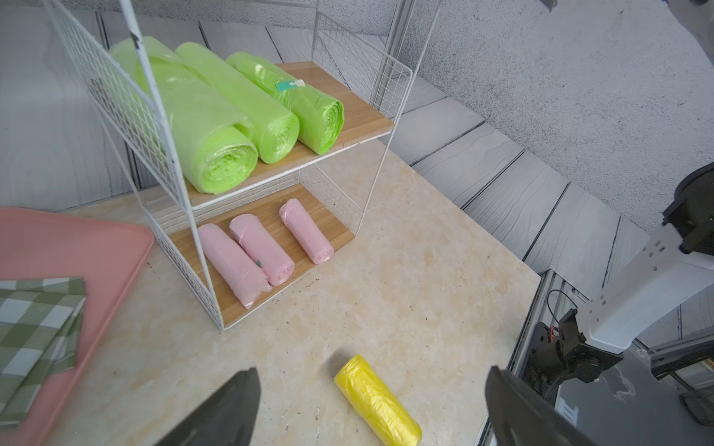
**Question:** how far the yellow roll at pixel (375,403) from gripper fingers
Use cm. Tell me briefly.
**Answer:** Looks like 29 cm.

